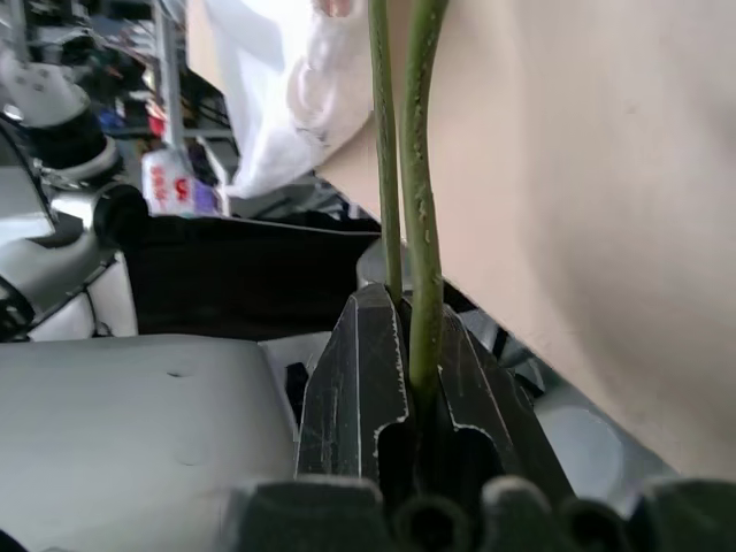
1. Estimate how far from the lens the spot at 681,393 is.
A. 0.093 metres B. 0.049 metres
A
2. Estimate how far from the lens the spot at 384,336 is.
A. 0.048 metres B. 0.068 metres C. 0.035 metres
B
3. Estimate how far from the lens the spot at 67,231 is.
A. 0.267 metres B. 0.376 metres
B
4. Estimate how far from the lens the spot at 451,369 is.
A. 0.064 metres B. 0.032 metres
A
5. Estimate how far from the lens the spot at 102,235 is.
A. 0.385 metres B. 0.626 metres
A
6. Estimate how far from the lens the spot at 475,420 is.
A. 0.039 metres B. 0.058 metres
B
